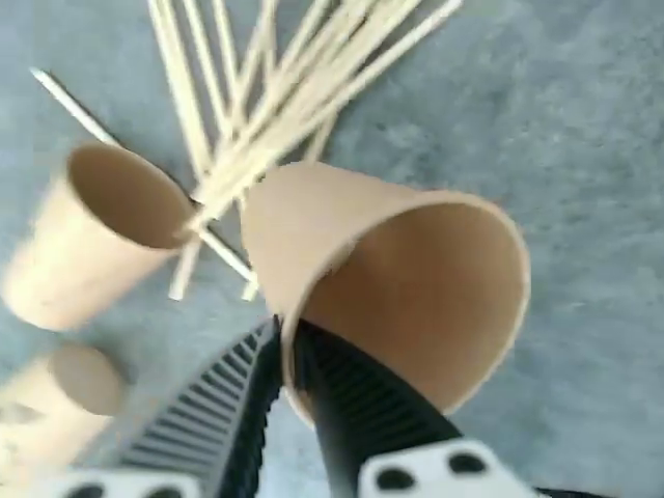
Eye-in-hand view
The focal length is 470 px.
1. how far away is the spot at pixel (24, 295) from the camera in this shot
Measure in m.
0.226 m.
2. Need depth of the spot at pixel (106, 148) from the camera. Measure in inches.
8.9 in.
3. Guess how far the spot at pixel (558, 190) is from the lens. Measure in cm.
22.0 cm.
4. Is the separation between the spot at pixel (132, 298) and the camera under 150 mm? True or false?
False.
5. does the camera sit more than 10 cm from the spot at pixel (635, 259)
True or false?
True.
